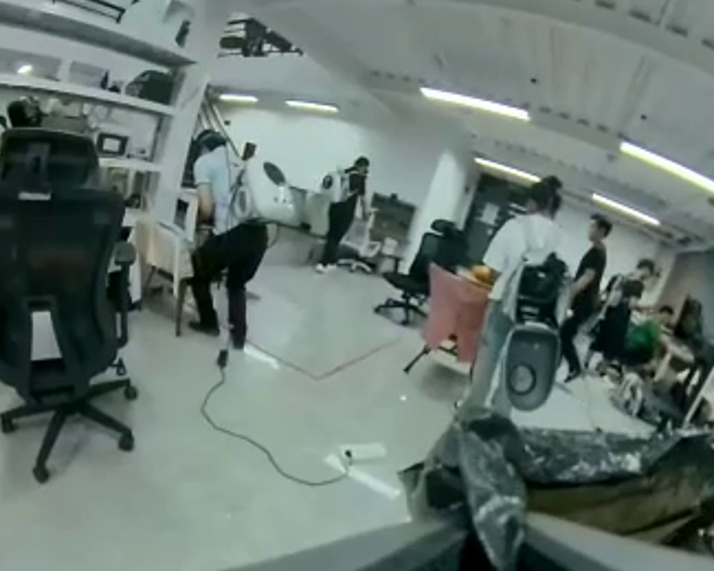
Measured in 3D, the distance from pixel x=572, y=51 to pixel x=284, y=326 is 343 cm.
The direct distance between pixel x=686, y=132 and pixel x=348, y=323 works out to 400 cm.
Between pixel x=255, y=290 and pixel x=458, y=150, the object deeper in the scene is pixel x=458, y=150.
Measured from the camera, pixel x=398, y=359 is 277 cm away.
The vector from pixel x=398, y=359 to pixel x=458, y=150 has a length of 366 cm.
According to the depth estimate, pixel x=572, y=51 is 228 cm from the camera.
